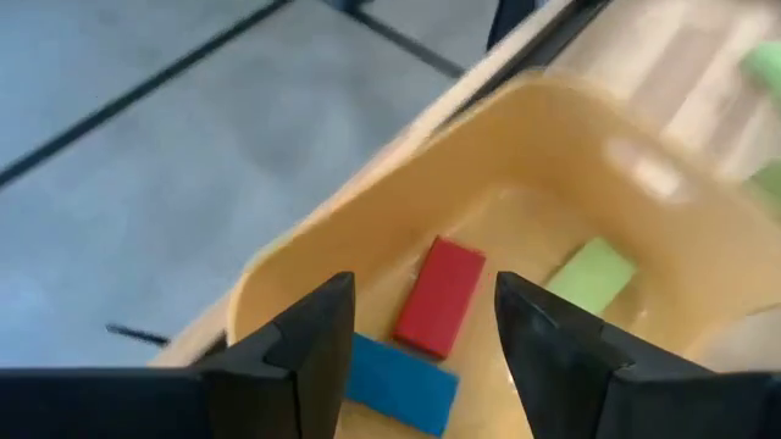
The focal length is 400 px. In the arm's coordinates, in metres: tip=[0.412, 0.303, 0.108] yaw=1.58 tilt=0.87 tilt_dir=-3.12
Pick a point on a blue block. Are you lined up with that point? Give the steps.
Blue block: pixel (397, 384)
Spot straight below the gripper: (418, 358)
Gap right in the image ≈ -0.010 m
Gap up in the image ≈ -0.012 m
Image right, in the arm's axes = (cos(yaw), sin(yaw)) = (cos(1.58), sin(1.58)) = (-0.009, 1.000)
Image up, in the arm's axes = (-sin(yaw), cos(yaw)) = (-1.000, -0.009)
Move = gap right × image right + gap up × image up = -0.010 × (-0.009, 1.000) + (-0.012) × (-1.000, -0.009) = (0.012, -0.010) m
Goal = tip + move = (0.412, 0.303) + (0.012, -0.010) = (0.424, 0.293) m
Length of the move = √(0.012² + (-0.010)²) = 0.016 m
Lined up (within 0.02 m)? 0.016 < 0.02, so yes
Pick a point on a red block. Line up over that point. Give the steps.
Red block: pixel (437, 300)
Spot straight below the gripper: (418, 358)
Gap right in the image ≈ 0.010 m
Gap up in the image ≈ 0.028 m
Image right, in the arm's axes = (cos(yaw), sin(yaw)) = (cos(1.58), sin(1.58)) = (-0.009, 1.000)
Image up, in the arm's axes = (-sin(yaw), cos(yaw)) = (-1.000, -0.009)
Move = gap right × image right + gap up × image up = 0.010 × (-0.009, 1.000) + 0.028 × (-1.000, -0.009) = (-0.028, 0.010) m
Goal = tip + move = (0.412, 0.303) + (-0.028, 0.010) = (0.384, 0.313) m
Length of the move = √((-0.028)² + 0.010²) = 0.030 m
Lined up before the move (within 0.02 m)? 0.030 ≥ 0.02, so no
